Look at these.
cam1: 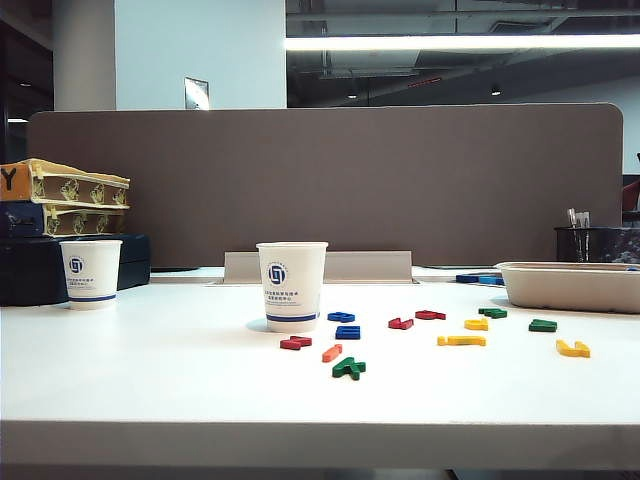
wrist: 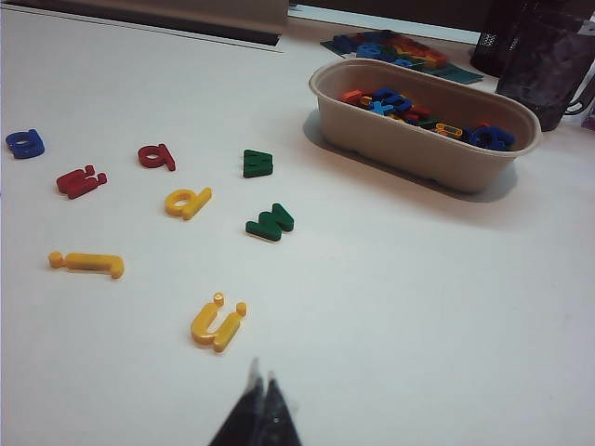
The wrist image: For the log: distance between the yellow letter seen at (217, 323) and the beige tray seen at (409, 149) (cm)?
Around 19.8 centimeters
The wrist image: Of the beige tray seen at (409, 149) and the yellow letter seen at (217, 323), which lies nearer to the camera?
The yellow letter
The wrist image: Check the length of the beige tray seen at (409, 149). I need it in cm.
Around 15.5 centimeters
